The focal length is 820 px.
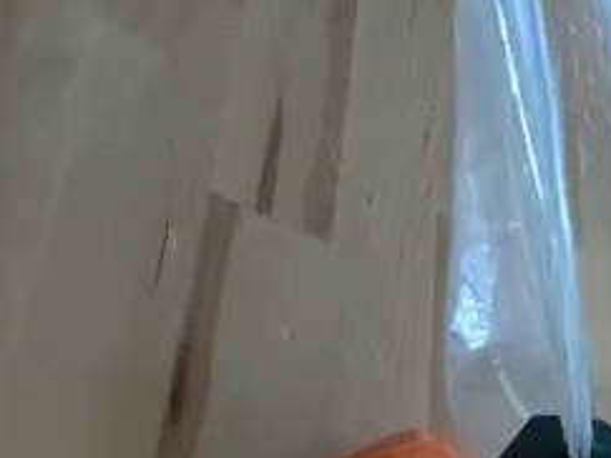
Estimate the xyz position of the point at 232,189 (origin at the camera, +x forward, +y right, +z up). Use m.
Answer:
(0.261, -0.020, 0.011)

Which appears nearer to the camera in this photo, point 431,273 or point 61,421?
point 61,421

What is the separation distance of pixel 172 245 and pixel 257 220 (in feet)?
0.10

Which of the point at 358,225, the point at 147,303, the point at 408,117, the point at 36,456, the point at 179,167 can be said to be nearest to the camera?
the point at 36,456

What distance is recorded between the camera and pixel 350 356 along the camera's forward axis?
0.844 ft

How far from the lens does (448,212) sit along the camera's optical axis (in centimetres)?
31.3

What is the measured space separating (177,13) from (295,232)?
0.257 feet

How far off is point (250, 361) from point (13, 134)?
0.08 meters

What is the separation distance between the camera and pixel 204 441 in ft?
0.72

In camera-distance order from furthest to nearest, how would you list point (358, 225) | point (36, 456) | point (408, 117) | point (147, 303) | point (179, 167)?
point (408, 117) > point (358, 225) > point (179, 167) > point (147, 303) > point (36, 456)

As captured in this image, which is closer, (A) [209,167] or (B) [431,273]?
(A) [209,167]

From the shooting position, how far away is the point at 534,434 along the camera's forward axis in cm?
9.4

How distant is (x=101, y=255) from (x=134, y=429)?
0.05 metres

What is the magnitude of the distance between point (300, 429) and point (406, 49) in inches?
6.83

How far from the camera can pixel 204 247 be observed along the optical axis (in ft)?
0.81

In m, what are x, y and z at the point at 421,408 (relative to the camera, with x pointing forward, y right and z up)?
(0.262, 0.038, -0.059)

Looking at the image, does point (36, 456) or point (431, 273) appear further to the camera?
point (431, 273)

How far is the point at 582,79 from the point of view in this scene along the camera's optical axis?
16.44 inches

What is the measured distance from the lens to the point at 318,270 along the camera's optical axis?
0.27 metres

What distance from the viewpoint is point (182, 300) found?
23.4 cm

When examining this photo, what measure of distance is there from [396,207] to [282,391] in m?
0.09

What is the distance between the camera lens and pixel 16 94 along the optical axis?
0.777ft

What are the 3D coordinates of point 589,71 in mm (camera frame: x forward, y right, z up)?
(424, 151, 85)
